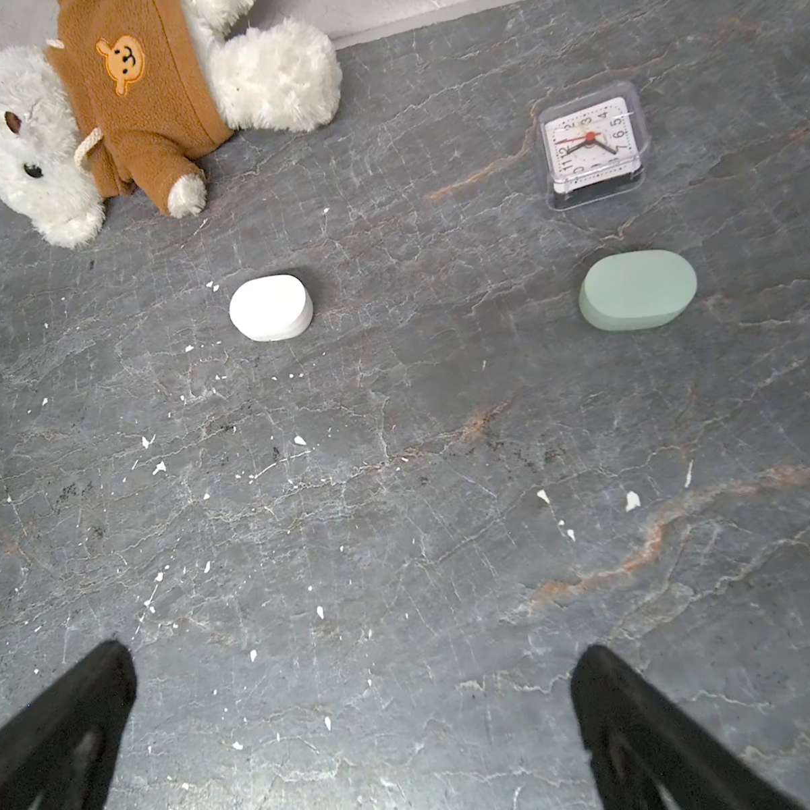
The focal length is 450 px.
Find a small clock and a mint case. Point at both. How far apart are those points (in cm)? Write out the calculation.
Small clock: pixel (592, 147), depth ≈ 30.0 cm
Mint case: pixel (638, 289), depth ≈ 26.6 cm
Gap across the image ≈ 9.7 cm
Depth gap = 30.0 - 26.6 = 3.4 cm
Distance = sqrt(gap across the image^2 + depth gap^2) = sqrt(9.7^2 + 3.4^2) = 10.3 cm
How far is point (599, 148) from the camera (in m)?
0.297
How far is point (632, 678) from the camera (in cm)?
8.0
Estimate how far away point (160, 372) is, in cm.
36.5
